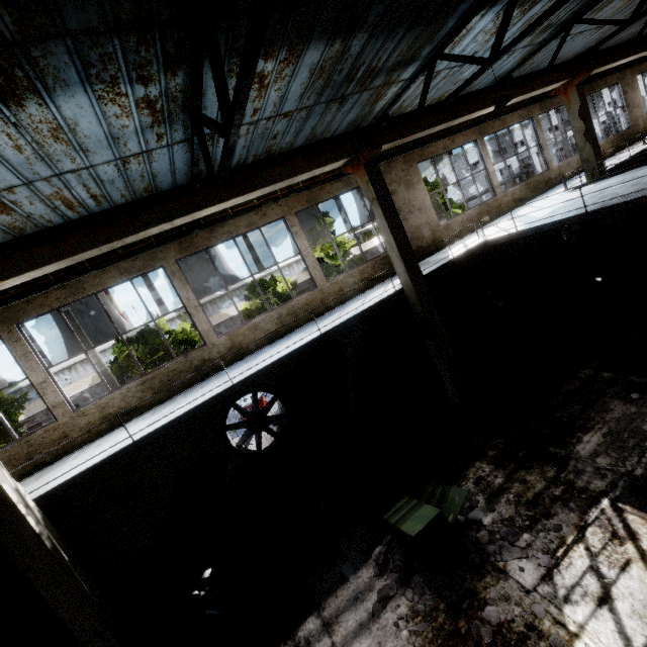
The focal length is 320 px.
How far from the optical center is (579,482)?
20.0ft

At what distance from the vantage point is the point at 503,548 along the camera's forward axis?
561cm

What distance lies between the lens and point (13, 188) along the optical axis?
6.28 meters

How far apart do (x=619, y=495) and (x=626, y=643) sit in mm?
2313

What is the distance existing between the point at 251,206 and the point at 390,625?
10501 millimetres

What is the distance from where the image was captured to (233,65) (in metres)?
5.87

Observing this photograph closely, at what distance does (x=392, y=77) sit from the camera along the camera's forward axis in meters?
9.26

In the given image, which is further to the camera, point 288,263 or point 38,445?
point 288,263

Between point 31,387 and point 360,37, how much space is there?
55.0 m

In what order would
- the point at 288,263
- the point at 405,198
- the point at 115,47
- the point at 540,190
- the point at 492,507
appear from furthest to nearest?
the point at 288,263, the point at 540,190, the point at 405,198, the point at 492,507, the point at 115,47

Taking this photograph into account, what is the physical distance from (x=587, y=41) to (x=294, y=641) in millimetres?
24523

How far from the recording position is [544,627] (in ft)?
14.6

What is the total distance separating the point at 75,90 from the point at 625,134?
2620 cm

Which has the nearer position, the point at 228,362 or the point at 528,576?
the point at 528,576

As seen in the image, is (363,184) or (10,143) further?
(363,184)

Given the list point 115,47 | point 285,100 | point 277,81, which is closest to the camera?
point 115,47

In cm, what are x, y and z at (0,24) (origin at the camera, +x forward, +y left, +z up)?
(361, 360, 333)

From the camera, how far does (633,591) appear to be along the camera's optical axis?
4.39m

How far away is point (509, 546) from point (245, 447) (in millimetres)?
7643

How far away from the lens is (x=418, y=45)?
27.1ft

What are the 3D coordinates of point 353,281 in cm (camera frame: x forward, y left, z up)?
(1174, -108, 152)

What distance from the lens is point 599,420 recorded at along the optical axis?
7199 millimetres

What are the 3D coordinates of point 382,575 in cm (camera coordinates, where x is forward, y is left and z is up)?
(612, -112, -477)
